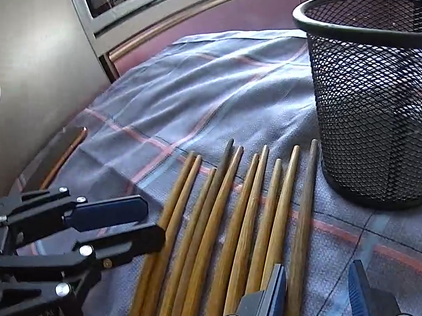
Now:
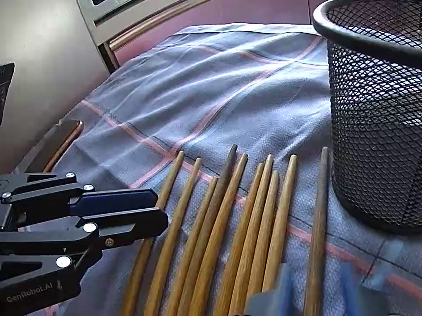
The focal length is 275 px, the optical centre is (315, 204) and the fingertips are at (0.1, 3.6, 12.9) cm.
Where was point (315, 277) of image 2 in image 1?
[302, 251]
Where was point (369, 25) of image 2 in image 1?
[347, 21]
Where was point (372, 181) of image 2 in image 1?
[357, 161]
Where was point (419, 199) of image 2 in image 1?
[402, 174]
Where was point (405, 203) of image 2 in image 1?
[390, 179]
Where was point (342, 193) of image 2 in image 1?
[329, 175]
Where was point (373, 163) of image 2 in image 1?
[358, 145]
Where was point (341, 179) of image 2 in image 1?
[328, 161]
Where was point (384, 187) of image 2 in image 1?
[369, 165]
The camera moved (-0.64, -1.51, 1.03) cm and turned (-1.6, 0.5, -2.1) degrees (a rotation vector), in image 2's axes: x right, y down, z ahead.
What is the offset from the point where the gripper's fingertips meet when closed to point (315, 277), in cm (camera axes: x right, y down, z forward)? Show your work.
Match in image 1: (302, 251)
Lens distortion: small
Without the rotation = (302, 251) rotated by (1.6, -0.5, 2.1) degrees = (298, 243)
Disparity in y = 243 - 277 = -34 px
Pixels from centre = 243 - 204 = 39 px
Depth = (focal length * move down - pixels from centre * move ahead) / disparity = (275 * (-1.51) - 39 * 1.03) / (-34) = (-415.25 - 40.17) / (-34) = -455.42 / (-34) = 13.4 cm
Right of the camera = (x - centre x) * depth / focal length = (315 - 315) * 13.4 / 275 = 0.0 cm
Down from the camera = (y - centre y) * depth / focal length = (277 - 204) * 13.4 / 275 = 3.6 cm
From the fingertips = (right, down, depth) - fingertips = (0.0, 3.6, 13.4) - (0.1, 3.6, 12.9) = (-0.1, 0.0, 0.5) cm
Between the fingers? yes
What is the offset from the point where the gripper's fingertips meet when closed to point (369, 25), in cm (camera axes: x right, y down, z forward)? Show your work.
Match in image 1: (347, 21)
Lens distortion: too large to triangulate
Depth ≈ 11.4 cm
Right of the camera ≈ 2.7 cm
Down from the camera ≈ -8.9 cm
From the fingertips = (right, down, depth) - fingertips = (2.7, -8.9, 11.4) - (0.1, 3.6, 12.9) = (2.6, -12.5, -1.5) cm
Between the fingers? no
